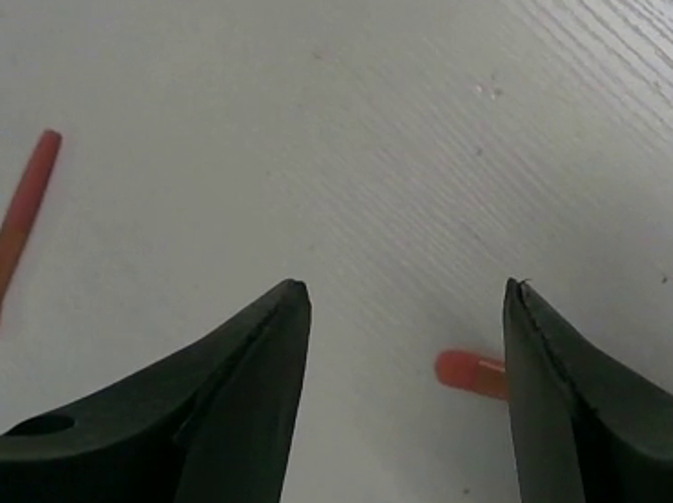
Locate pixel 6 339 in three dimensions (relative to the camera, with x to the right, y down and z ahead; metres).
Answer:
(-0.163, 0.043, 0.381)

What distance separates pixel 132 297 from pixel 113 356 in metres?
0.031

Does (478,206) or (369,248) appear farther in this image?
(369,248)

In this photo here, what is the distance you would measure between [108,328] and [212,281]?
6.3 cm

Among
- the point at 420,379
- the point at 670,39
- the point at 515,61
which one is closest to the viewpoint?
the point at 670,39

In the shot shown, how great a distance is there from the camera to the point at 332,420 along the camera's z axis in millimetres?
306

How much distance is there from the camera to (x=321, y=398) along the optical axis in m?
0.307

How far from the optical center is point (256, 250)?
31.2 centimetres

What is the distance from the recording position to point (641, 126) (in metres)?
0.238

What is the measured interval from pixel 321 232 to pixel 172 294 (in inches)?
3.17

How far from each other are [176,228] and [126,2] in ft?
0.337

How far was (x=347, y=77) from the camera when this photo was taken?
284 mm

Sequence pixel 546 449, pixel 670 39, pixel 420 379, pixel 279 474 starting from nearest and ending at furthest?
pixel 546 449 < pixel 279 474 < pixel 670 39 < pixel 420 379

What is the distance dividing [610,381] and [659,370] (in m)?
0.178

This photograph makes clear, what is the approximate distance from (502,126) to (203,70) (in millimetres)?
133

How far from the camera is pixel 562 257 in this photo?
25.6 cm

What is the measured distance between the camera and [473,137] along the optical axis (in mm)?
265

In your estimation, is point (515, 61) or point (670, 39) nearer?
point (670, 39)

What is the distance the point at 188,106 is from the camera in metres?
0.318

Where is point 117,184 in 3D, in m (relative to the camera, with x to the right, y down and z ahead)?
(-0.098, -0.031, 0.339)

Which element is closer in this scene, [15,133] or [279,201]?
[279,201]

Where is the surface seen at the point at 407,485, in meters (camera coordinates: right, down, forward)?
(0.030, 0.095, 0.294)

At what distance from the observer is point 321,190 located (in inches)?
11.62
